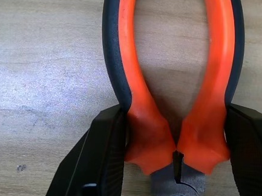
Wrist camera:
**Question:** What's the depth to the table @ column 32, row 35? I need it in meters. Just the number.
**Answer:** 0.110

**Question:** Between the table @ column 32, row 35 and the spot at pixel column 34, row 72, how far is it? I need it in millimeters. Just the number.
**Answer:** 17

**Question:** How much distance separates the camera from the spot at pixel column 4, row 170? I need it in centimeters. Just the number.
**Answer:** 10.7

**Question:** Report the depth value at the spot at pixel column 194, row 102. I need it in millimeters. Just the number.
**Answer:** 103

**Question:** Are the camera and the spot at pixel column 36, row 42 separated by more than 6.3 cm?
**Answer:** yes

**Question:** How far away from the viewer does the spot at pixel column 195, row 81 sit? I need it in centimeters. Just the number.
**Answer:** 10.4

